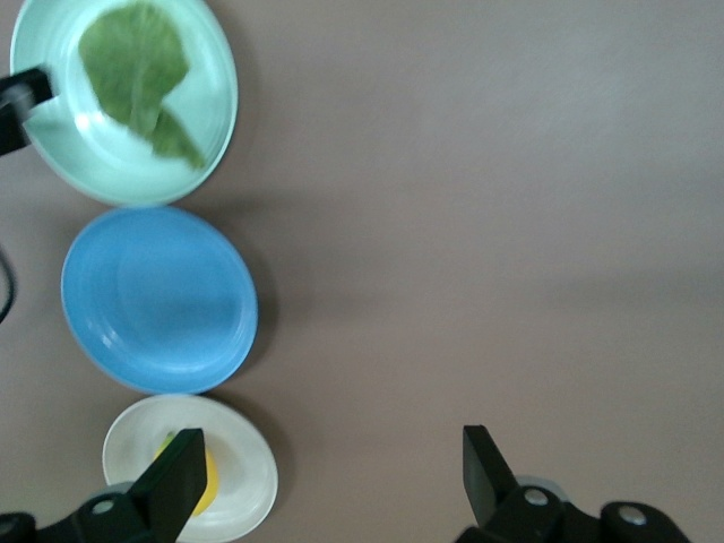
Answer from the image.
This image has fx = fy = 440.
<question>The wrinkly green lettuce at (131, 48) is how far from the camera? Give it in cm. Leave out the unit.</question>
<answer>37.0</answer>
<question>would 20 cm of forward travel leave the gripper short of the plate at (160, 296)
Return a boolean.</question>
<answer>true</answer>
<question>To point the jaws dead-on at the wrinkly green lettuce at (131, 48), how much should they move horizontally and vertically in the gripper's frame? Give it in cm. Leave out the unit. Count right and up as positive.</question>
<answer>(-18.6, +22.7)</answer>
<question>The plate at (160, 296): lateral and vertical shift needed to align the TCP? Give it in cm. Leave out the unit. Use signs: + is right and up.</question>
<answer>(-19.4, +0.3)</answer>
